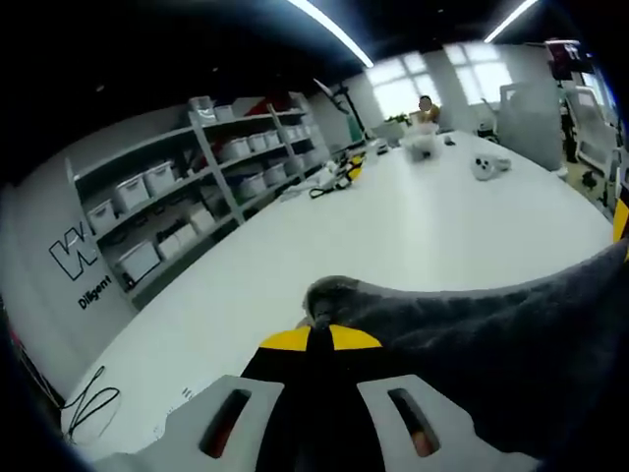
The camera is separated from the spot at (311,144) by 4.31 metres.
In this image, the depth of the spot at (209,101) is roughly 2.02 metres.
The spot at (331,70) sits 3.97 metres from the camera.
The camera is separated from the spot at (216,242) by 2.49 metres.
The spot at (159,295) lies at roughly 0.58 metres from the camera.
The estimated depth of the spot at (431,87) from the camera is 3.74 metres.
distance from the spot at (331,70) to the spot at (216,242) is roughly 4.71 metres
